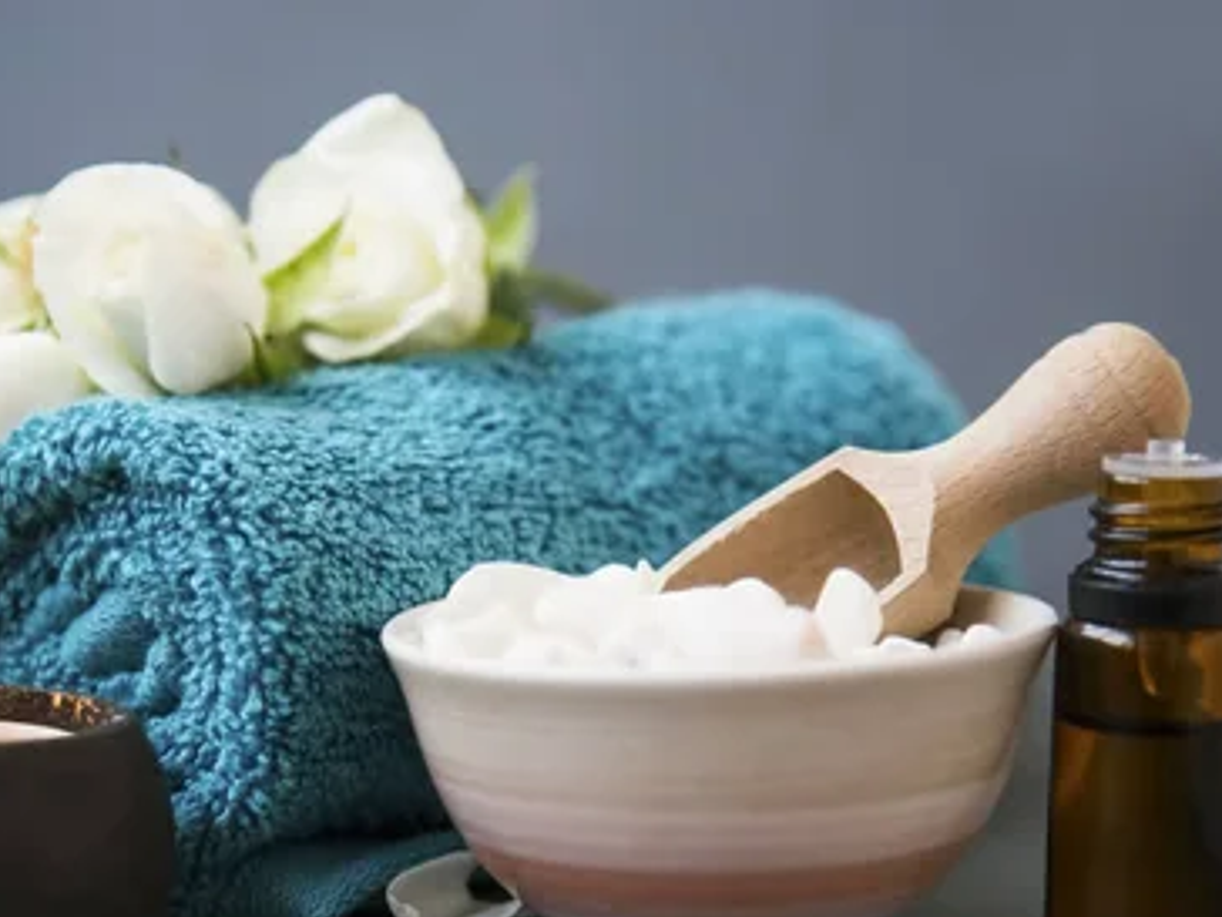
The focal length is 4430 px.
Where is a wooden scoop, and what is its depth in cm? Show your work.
Location: (951, 485)
Opposite edges: (669, 586), (1180, 377)
Apparent span = √((1180 - 669)² + (586 - 377)²) = 552 px
Real span ≈ 8.2 cm
Depth = focal length × real span / apparent span = 4430 × 8.2 / 552 = 65.8 cm
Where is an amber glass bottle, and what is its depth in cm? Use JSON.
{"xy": [1153, 740], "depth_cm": 62.2}
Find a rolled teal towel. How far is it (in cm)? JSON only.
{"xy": [216, 565], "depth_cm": 66.8}
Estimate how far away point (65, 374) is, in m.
0.715
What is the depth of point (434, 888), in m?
0.691
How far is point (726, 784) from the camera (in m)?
0.618
